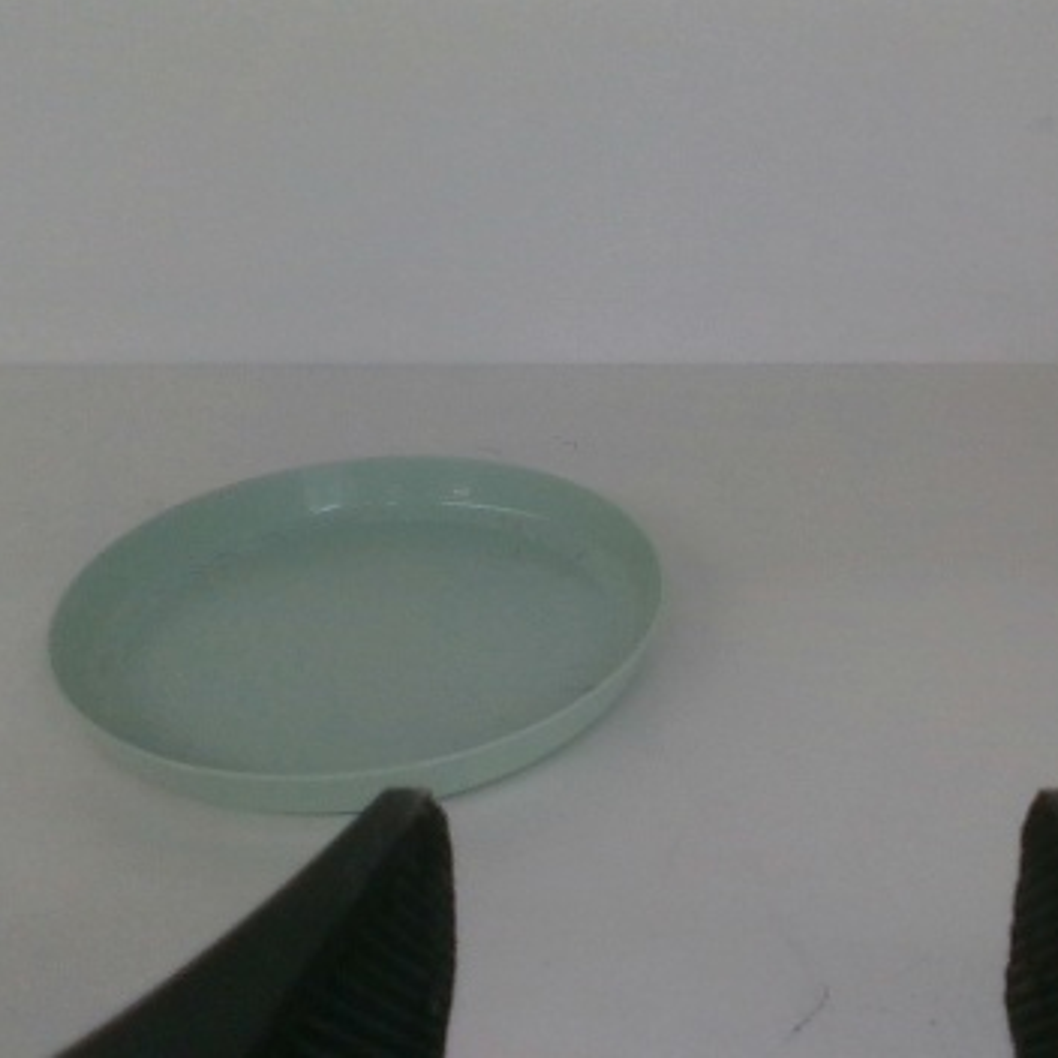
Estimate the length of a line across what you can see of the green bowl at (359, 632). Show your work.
Physical span: about 18.3 cm
Edge pixels: (62, 683), (661, 584)
Span in pixels = sqrt((661 - 62)^2 + (683 - 584)^2) = 607 px
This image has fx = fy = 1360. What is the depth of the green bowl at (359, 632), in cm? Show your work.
Depth = focal length * physical span / span in pixels = 1360 * 18.3 / 607 = 41.0 cm
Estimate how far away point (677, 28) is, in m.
0.57
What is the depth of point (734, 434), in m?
0.58
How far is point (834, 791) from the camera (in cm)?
37.8
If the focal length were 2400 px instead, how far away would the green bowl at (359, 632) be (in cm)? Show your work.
Depth = focal length * physical span / span in pixels = 2400 * 18.3 / 607 = 72.4 cm
